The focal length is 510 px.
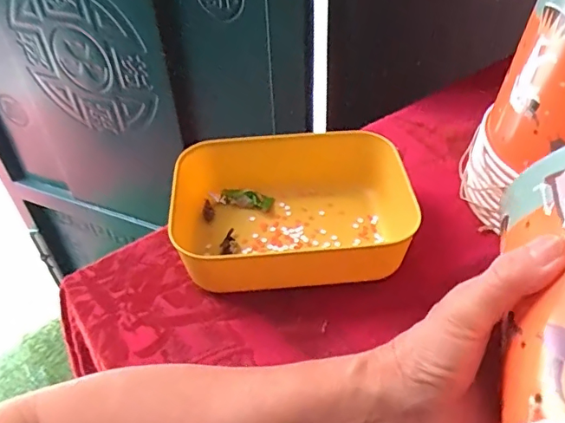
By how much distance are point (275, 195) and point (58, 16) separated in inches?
19.73

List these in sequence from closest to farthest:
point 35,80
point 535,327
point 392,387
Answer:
point 535,327 → point 392,387 → point 35,80

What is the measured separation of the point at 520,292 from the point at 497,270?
0.014 m

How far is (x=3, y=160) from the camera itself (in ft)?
3.834

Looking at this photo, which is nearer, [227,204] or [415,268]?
[415,268]

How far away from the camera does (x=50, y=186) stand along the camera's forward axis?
3.604 feet

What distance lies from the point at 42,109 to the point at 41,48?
0.186 meters

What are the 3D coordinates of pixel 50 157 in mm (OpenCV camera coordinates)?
(-506, -118, 1107)

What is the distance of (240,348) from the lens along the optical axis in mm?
377

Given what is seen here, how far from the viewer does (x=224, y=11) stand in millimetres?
634

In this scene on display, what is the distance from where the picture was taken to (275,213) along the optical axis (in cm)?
47.4

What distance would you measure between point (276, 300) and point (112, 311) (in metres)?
0.131

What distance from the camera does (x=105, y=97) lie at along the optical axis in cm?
82.4

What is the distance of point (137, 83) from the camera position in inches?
30.20

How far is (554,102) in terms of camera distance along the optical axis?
36.3cm

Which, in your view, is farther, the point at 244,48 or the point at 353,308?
the point at 244,48

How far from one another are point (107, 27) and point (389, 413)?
669mm

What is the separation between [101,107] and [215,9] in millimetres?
307

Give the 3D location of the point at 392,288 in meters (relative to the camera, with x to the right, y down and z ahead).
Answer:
(0.087, 0.061, 0.404)

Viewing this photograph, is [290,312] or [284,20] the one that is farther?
[284,20]

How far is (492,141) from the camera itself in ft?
1.420

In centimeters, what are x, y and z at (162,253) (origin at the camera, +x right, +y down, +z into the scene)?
(-10.6, 3.7, 44.9)

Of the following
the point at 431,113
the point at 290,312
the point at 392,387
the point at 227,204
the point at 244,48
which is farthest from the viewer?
the point at 244,48
